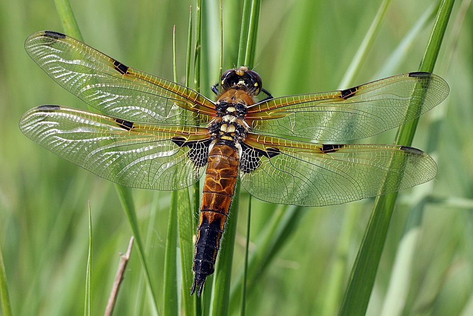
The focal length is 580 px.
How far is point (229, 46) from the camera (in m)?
0.100
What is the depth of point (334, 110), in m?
0.100
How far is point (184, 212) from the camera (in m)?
0.085
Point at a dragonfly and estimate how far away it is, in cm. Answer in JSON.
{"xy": [228, 137], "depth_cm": 10.5}
